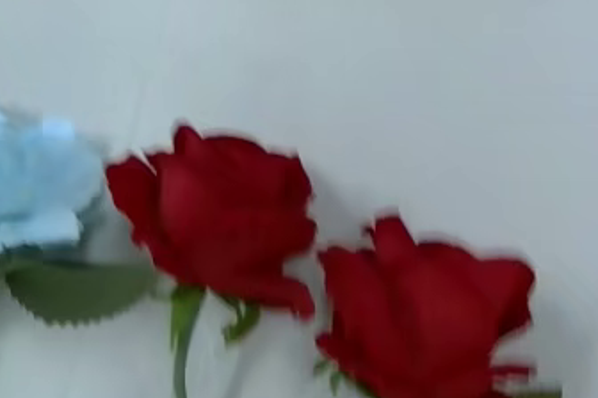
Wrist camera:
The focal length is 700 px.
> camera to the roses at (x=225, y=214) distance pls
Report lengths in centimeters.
25.2
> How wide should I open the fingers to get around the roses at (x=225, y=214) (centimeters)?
8.0
